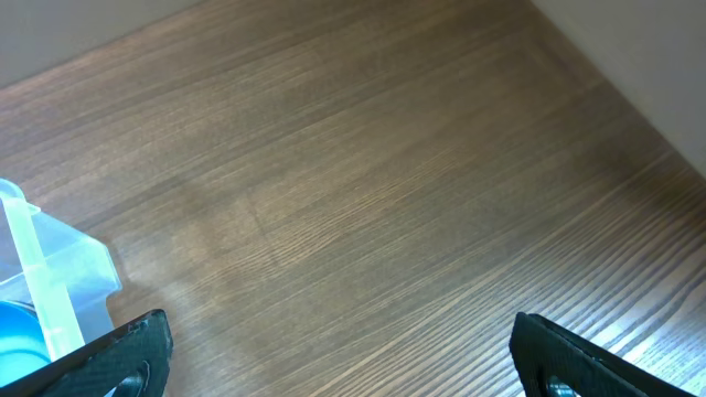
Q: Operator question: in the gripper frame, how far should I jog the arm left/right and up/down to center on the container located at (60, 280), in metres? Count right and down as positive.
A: -0.224, 0.100
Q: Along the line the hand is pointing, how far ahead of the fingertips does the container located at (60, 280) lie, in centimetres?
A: 14.8
